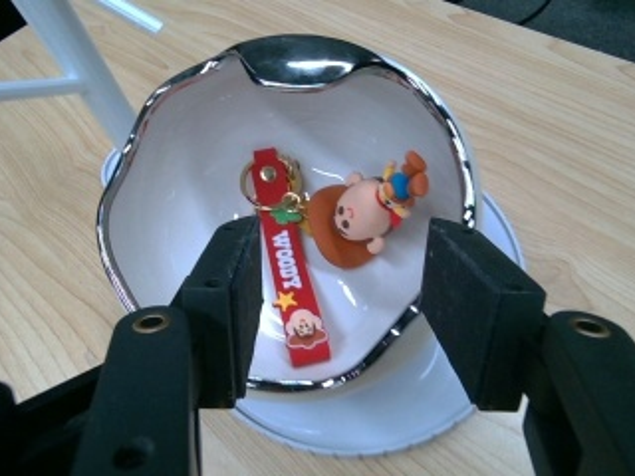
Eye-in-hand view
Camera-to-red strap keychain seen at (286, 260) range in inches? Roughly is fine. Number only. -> 8
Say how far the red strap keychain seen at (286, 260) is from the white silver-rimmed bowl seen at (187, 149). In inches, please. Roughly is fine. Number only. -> 3
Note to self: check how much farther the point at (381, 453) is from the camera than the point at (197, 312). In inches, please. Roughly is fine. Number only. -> 4
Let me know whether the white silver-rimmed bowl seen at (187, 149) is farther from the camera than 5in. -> yep
